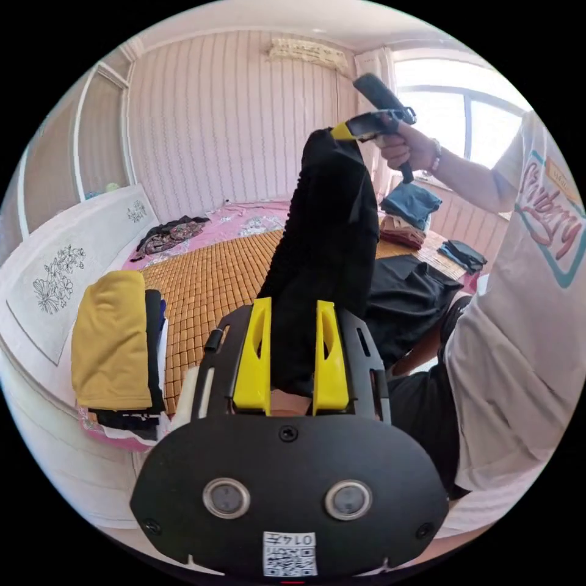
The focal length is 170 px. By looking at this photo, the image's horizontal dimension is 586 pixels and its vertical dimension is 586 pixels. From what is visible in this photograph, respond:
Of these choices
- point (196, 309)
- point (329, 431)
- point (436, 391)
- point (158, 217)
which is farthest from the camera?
point (158, 217)

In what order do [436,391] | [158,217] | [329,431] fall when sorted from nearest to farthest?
[329,431] < [436,391] < [158,217]

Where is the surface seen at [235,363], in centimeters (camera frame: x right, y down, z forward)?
(-2.8, 3.0, 7.4)

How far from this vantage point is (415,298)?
1.596 ft

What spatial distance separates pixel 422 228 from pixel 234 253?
0.954 m

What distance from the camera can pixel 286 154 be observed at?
5.205 ft

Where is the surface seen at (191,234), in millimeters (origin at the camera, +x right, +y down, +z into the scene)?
(-715, -452, 1012)

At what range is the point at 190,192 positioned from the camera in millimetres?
1447

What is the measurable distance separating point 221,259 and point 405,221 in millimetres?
934

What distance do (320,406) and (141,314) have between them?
0.400 meters

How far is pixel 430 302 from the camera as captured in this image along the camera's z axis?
1.565ft

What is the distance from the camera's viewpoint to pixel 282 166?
5.494ft

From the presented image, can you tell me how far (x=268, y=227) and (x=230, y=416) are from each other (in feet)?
3.651

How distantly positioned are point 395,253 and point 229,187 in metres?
1.816

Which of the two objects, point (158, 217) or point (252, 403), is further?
point (158, 217)

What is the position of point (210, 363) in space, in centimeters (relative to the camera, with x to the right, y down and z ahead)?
(-4.0, 3.0, 7.3)

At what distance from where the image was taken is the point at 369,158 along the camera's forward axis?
1.608 meters

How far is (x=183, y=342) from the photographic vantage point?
1.331 ft

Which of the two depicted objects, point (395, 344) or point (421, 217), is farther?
point (421, 217)

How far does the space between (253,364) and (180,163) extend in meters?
2.167

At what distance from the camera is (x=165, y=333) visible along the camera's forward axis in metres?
0.404

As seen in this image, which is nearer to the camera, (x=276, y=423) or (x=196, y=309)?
(x=276, y=423)

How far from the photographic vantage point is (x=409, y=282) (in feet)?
1.776
